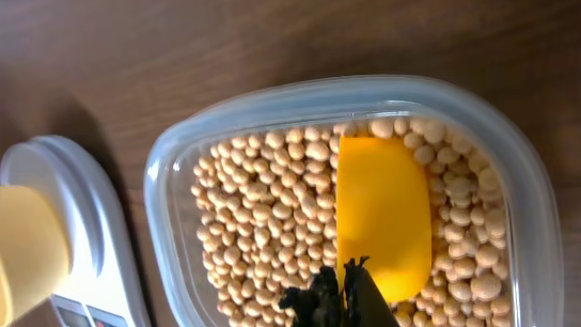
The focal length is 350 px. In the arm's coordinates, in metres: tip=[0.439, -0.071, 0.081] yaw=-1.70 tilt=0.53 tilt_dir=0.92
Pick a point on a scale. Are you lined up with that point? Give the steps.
Scale: at (47, 165)
Going straight down, the gripper lands at: (363, 269)
Offset right in the image ≈ -0.288 m
Offset up in the image ≈ 0.009 m
Image right, in the arm's axes = (cos(yaw), sin(yaw)) = (cos(-1.70), sin(-1.70)) = (-0.129, -0.992)
Image up, in the arm's axes = (-sin(yaw), cos(yaw)) = (0.992, -0.129)
Move = offset right × image right + offset up × image up = -0.288 × (-0.129, -0.992) + 0.009 × (0.992, -0.129) = (0.046, 0.285) m
Goal = tip + move = (0.439, -0.071) + (0.046, 0.285) = (0.485, 0.214) m
Distance to move = √(0.046² + 0.285²) = 0.289 m
Lined up (within 0.02 m)? 0.289 ≥ 0.02, so no
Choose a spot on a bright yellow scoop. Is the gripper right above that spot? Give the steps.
Bright yellow scoop: at (381, 193)
Going straight down, the gripper lands at: (363, 269)
Offset right in the image ≈ 0.004 m
Offset up in the image ≈ 0.025 m
Image right, in the arm's axes = (cos(yaw), sin(yaw)) = (cos(-1.70), sin(-1.70)) = (-0.129, -0.992)
Image up, in the arm's axes = (-sin(yaw), cos(yaw)) = (0.992, -0.129)
Move = offset right × image right + offset up × image up = 0.004 × (-0.129, -0.992) + 0.025 × (0.992, -0.129) = (0.024, -0.007) m
Goal = tip + move = (0.439, -0.071) + (0.024, -0.007) = (0.463, -0.078) m
Distance to move = √(0.024² + (-0.007)²) = 0.025 m
Lined up (within 0.02 m)? 0.025 ≥ 0.02, so no
